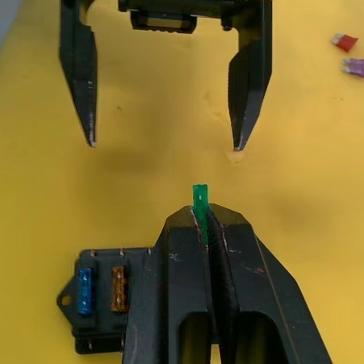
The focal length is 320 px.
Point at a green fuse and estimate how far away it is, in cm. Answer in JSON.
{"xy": [200, 202], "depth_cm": 9.5}
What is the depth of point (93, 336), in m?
0.151
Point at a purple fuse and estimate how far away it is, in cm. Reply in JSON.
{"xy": [353, 68], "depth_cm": 27.4}
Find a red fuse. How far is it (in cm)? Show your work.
Position in the image: (346, 41)
Endpoints: (334, 36), (353, 45)
Span in pixels = sqrt((353 - 334)**2 + (45 - 36)**2) = 21 px
Physical span ~ 1.9 cm
Distance from the camera = focal length * physical span / span in pixels = 320 * 1.9 / 21 = 29.0 cm
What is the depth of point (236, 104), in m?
0.166
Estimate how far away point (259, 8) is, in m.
0.154
